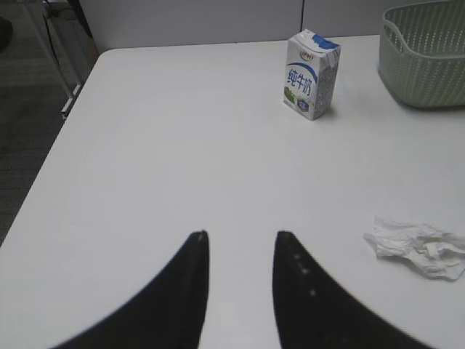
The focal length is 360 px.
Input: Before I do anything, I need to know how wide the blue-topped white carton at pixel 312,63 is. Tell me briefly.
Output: The blue-topped white carton at pixel 312,63 has a width of 6.9 cm.
